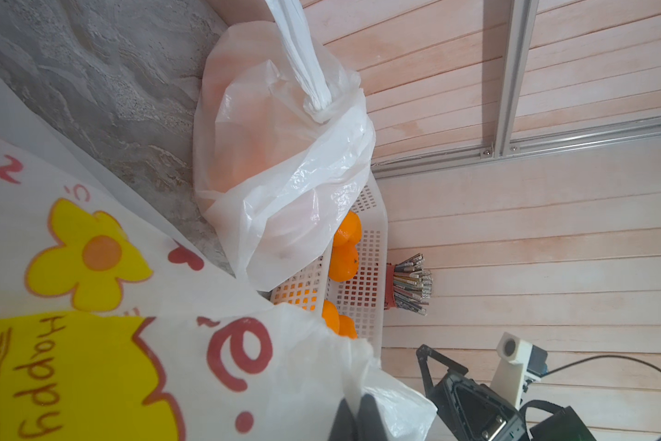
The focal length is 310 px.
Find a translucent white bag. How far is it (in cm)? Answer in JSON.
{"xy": [284, 133], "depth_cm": 29.4}
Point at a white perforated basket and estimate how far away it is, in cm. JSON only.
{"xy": [358, 295], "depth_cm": 61.8}
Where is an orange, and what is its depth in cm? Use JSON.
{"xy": [343, 260], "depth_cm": 57.4}
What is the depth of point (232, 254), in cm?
30.7
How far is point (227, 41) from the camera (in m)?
0.332
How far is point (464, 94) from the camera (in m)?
0.603
